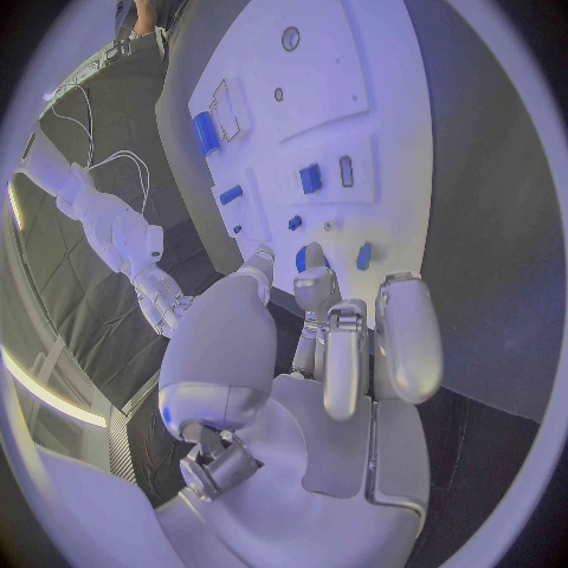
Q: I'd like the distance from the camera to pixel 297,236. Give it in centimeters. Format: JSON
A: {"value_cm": 23.9}
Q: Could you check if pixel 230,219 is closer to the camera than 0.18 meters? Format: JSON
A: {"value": false}
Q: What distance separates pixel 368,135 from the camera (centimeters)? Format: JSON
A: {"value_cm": 10.2}
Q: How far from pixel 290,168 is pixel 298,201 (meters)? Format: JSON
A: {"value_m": 0.035}
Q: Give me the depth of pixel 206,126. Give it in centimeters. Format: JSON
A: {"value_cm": 20.3}
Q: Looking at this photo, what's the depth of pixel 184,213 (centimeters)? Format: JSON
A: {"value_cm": 96.0}
